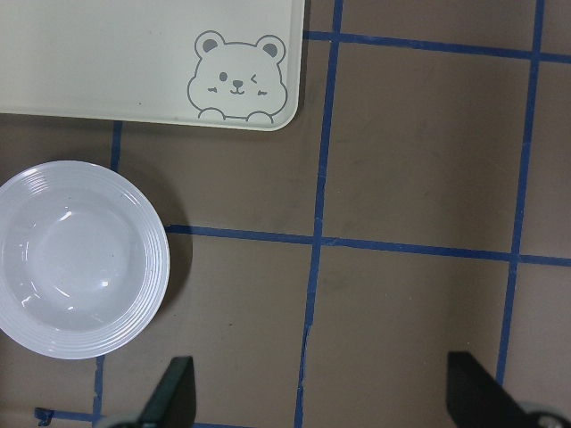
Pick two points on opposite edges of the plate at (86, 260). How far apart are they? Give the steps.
Physical span ≈ 22.1 cm
Edges: (84, 162), (84, 358)
Apparent span = 358 - 162 = 196 px
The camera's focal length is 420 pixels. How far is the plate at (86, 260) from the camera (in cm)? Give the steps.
Depth = focal length * physical span / apparent span = 420 * 22.1 / 196 = 47.4 cm
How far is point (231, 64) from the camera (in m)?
0.481
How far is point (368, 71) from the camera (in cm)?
48.4
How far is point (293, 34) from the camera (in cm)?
48.0
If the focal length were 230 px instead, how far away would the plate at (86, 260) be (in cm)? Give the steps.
Depth = focal length * physical span / apparent span = 230 * 22.1 / 196 = 25.9 cm
